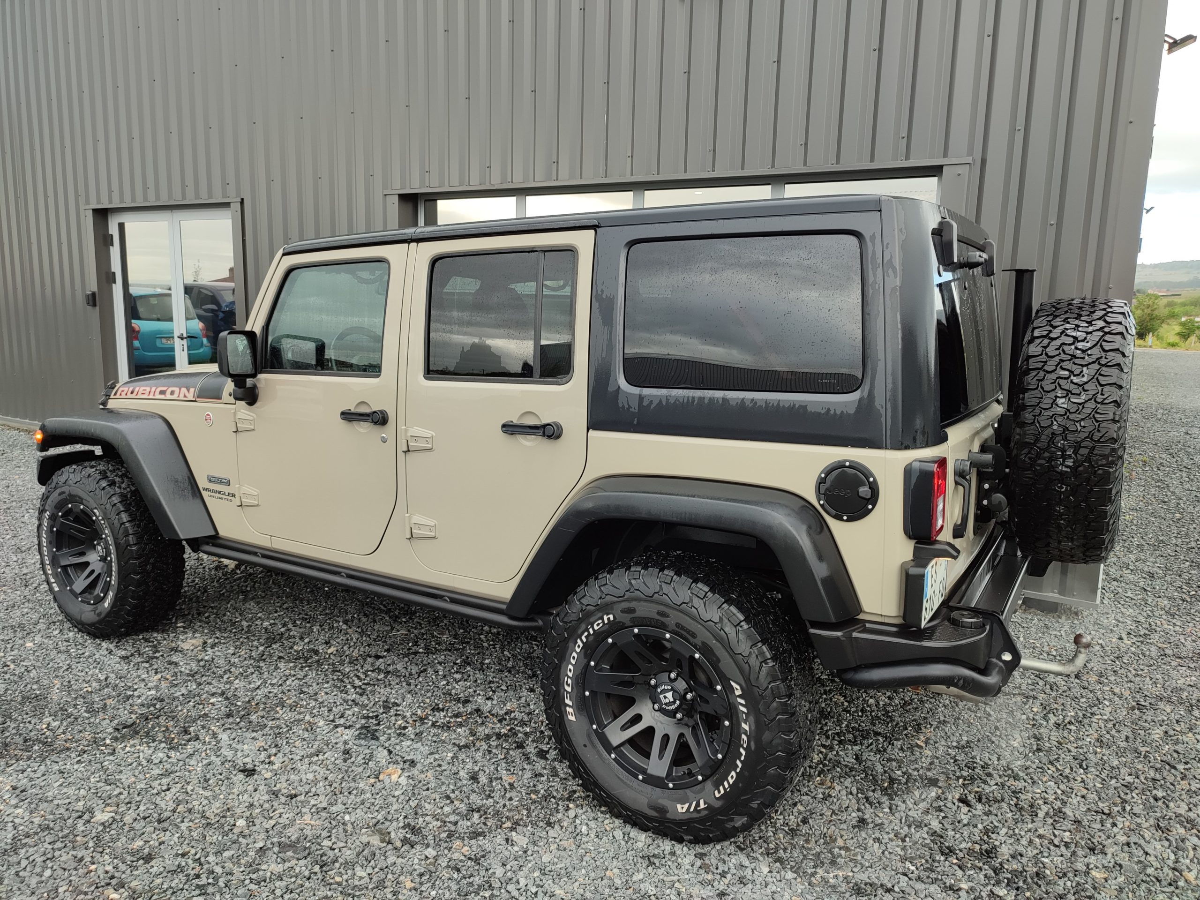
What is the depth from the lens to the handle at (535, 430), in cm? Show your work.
Edge pixels: (501, 430), (562, 430)
Physical size parallel to the image plane ≈ 19.4 cm
Apparent size = 562 - 501 = 61 px
Focal length ≈ 870 px
Depth = focal length · physical size / apparent size = 870 · 19.4 / 61 = 276.7 cm
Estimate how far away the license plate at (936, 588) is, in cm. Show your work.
Edge pixels: (945, 558), (921, 627)
Physical size parallel to the image plane ≈ 19.9 cm
Apparent size = √((945 - 921)² + (627 - 558)²) = 73 px
Depth = focal length · physical size / apparent size = 870 · 19.9 / 73 = 237.2 cm
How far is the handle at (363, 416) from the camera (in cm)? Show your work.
Edge pixels: (340, 417), (388, 417)
Physical size parallel to the image plane ≈ 17.3 cm
Apparent size = 388 - 340 = 48 px
Depth = focal length · physical size / apparent size = 870 · 17.3 / 48 = 313.6 cm
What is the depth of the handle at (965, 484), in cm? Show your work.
Edge pixels: (963, 459), (961, 537)
Physical size parallel to the image plane ≈ 21.9 cm
Apparent size = √((963 - 961)² + (537 - 459)²) = 78 px
Depth = focal length · physical size / apparent size = 870 · 21.9 / 78 = 244.3 cm
